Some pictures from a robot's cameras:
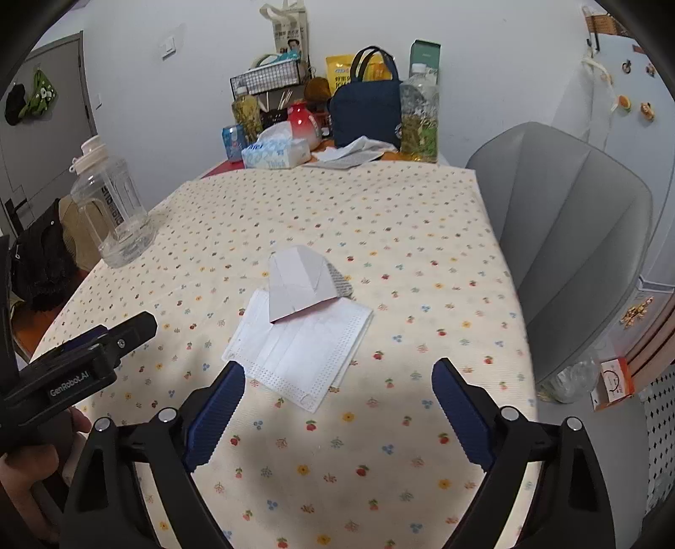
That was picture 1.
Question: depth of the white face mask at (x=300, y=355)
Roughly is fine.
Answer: 19 cm.

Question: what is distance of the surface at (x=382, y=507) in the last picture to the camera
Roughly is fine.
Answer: 11 cm.

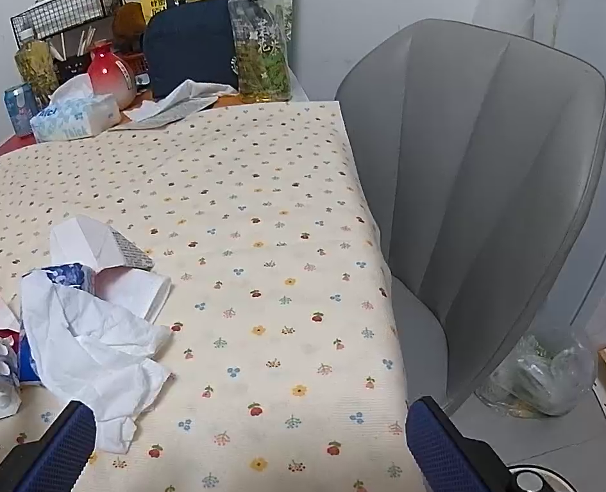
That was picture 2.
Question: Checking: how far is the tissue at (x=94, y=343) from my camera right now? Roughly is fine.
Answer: 19 cm.

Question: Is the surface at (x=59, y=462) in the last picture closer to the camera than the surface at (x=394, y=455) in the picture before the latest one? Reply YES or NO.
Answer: YES.

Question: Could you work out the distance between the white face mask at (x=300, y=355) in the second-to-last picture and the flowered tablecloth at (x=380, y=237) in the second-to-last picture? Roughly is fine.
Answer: 17 cm.

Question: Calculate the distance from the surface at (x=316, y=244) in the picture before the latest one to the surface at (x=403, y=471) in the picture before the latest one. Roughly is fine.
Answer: 25 cm.

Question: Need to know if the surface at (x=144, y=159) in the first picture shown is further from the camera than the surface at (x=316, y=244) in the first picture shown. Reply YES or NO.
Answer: YES.

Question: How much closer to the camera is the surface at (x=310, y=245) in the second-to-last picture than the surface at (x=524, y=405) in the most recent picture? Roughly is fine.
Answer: 58 cm.

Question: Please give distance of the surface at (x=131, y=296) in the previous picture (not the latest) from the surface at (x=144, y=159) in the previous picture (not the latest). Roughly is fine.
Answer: 130 cm.

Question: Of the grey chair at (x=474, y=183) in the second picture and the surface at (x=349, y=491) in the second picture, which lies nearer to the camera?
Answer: The surface at (x=349, y=491) in the second picture.

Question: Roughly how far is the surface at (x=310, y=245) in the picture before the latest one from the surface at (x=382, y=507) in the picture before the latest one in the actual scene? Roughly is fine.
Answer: 27 cm.

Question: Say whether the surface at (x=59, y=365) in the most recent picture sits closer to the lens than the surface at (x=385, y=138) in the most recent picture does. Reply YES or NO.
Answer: YES.

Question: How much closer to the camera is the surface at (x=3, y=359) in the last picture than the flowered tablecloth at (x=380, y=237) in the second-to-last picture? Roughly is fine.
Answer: 12 cm.

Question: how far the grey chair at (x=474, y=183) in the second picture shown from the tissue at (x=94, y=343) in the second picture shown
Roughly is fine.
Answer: 53 cm.

